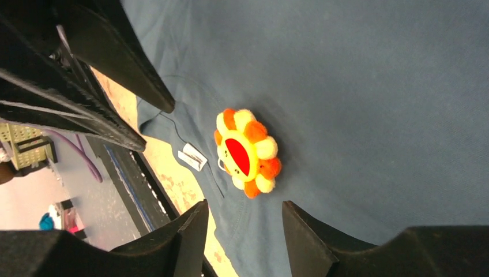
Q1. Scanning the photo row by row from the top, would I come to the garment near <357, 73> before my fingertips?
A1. Yes.

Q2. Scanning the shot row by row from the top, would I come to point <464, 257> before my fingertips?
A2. No.

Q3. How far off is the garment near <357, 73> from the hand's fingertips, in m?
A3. The gap is 0.095 m.

